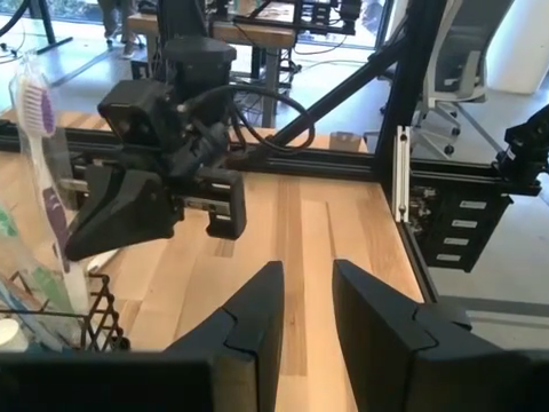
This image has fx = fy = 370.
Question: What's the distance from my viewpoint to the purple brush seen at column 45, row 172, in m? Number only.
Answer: 0.218

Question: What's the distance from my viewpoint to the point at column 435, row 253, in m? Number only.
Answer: 0.710

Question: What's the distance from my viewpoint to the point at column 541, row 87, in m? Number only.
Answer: 3.899

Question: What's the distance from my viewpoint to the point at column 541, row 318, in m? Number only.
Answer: 1.501

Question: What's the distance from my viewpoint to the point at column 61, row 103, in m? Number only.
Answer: 2.753

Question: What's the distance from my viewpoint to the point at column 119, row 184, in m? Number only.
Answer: 0.295

